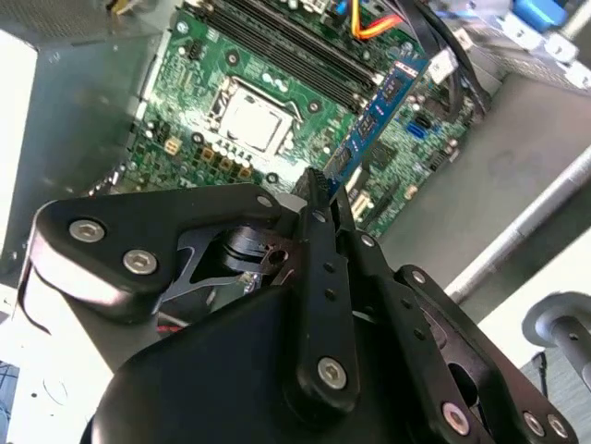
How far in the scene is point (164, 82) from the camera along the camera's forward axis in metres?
0.301

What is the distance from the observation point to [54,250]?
2.71 inches

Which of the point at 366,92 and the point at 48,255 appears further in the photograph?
the point at 366,92

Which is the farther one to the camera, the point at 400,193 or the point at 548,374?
the point at 548,374

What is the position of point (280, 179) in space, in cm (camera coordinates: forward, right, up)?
(33.7, -1.3, 3.6)

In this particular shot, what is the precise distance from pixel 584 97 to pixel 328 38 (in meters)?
0.171

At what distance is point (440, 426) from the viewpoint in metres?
0.063

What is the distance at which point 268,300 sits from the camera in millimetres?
85

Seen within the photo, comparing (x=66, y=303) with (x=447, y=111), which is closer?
(x=66, y=303)

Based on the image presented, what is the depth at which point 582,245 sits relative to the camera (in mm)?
365

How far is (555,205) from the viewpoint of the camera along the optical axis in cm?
16.9

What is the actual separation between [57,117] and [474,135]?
0.958ft

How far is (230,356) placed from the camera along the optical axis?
2.67 inches

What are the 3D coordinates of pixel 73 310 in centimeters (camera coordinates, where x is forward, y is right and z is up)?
(7.0, -4.3, -1.8)

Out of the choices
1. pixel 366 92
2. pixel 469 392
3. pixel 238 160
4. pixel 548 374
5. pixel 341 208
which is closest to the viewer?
pixel 469 392

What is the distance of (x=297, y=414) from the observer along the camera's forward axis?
0.063m

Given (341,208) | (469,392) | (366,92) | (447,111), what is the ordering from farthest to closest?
(366,92) → (447,111) → (341,208) → (469,392)

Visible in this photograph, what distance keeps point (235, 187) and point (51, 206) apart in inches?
2.06

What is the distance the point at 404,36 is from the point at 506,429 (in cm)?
27.0

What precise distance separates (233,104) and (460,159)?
0.191 meters

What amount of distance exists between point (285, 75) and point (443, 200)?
161 millimetres

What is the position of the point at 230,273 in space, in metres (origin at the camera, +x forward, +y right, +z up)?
(0.112, -0.020, -0.017)

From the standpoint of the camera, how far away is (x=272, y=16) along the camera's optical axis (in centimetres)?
26.7
